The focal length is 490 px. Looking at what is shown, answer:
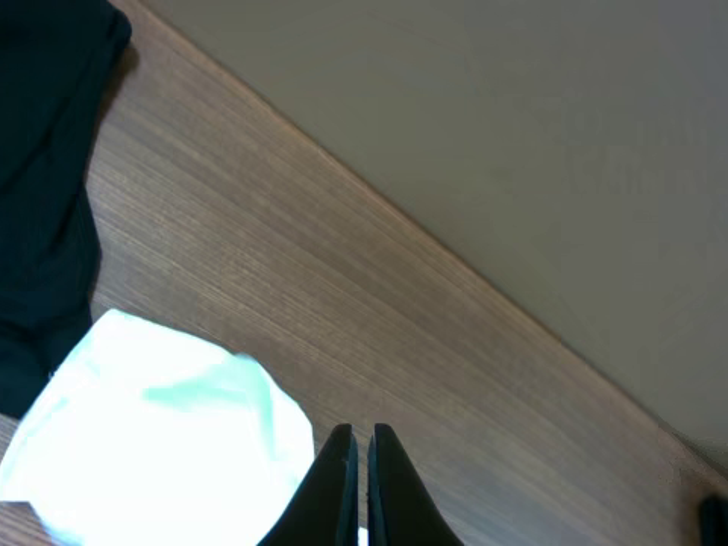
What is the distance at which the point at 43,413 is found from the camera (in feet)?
0.963

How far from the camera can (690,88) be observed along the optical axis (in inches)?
11.48

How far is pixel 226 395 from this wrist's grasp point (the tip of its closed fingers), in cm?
26.9

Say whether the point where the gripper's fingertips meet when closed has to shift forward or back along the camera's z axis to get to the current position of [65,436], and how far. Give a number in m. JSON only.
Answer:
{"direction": "forward", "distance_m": 0.199}

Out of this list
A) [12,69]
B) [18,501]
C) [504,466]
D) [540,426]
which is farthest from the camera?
[540,426]

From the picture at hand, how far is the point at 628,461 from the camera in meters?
0.551

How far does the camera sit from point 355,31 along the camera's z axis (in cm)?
36.2

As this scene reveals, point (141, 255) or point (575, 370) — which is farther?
point (575, 370)

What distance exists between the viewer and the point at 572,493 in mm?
494

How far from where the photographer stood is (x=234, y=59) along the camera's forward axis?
0.440 meters

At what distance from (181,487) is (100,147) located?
256 millimetres

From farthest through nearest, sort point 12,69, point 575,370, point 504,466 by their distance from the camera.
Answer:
point 575,370, point 504,466, point 12,69

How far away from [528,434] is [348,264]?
9.86 inches

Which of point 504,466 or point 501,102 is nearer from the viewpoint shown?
point 501,102

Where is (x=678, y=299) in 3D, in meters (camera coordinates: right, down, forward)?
(0.280, 0.024, 0.432)

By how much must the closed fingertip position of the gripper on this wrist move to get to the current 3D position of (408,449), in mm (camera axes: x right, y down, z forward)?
(39, 117, 325)

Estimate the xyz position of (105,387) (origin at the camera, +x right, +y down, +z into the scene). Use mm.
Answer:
(-164, 73, 311)

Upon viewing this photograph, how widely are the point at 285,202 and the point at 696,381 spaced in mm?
462

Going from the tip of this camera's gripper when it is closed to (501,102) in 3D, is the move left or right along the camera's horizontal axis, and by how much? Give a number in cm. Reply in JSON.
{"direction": "right", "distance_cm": 10.0}

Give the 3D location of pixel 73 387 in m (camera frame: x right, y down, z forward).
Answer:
(-0.180, 0.071, 0.304)

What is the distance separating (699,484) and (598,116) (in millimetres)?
529

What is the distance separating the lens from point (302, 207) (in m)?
0.448

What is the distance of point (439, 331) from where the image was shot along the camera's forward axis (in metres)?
0.478

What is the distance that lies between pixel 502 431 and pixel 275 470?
238mm

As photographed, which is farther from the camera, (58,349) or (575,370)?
(575,370)

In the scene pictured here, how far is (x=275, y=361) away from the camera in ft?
1.271

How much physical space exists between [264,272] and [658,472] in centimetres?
51.8
